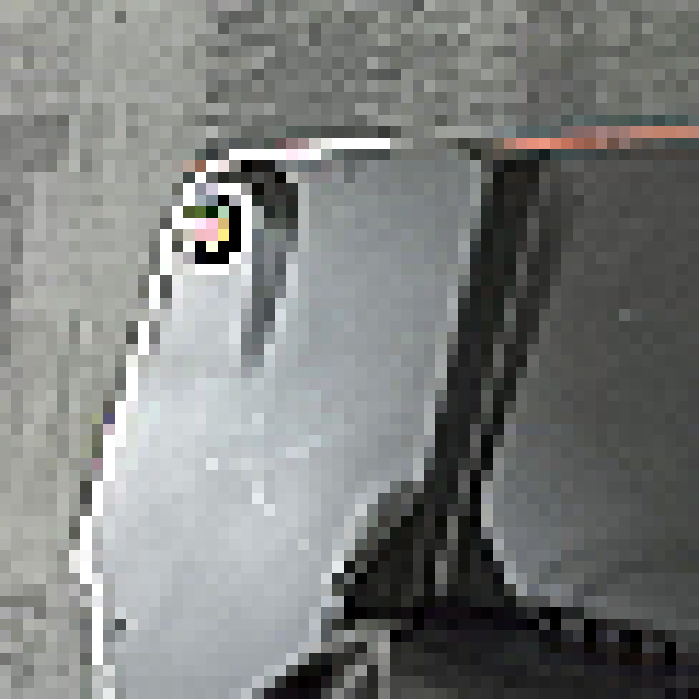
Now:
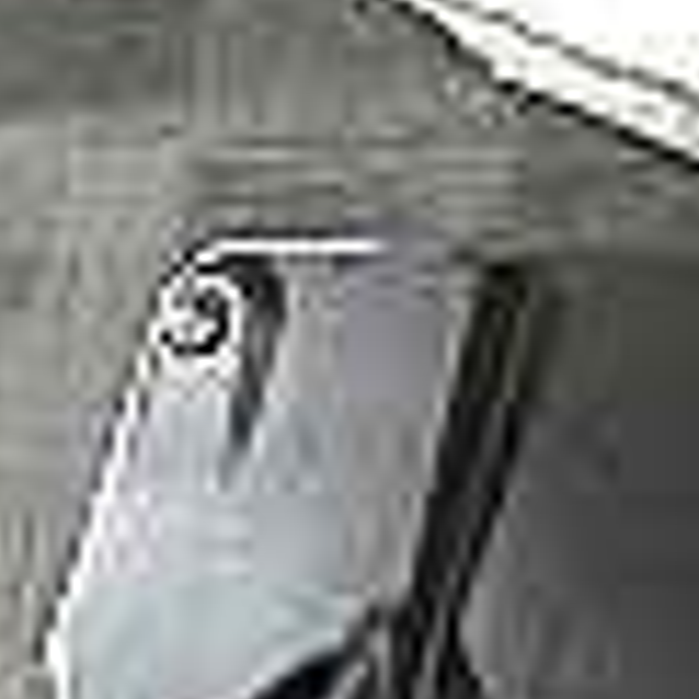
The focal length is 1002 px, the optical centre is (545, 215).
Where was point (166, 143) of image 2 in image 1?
out of view
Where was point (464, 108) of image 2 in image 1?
out of view
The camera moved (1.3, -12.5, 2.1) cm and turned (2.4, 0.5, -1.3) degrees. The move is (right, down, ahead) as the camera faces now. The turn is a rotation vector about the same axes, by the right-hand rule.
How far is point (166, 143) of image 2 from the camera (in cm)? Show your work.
In image 1: out of view, so can't triangulate
Estimated depth ≈ 105.0 cm
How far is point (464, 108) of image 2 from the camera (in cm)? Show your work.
In image 1: out of view, so can't triangulate
Estimated depth ≈ 88.8 cm
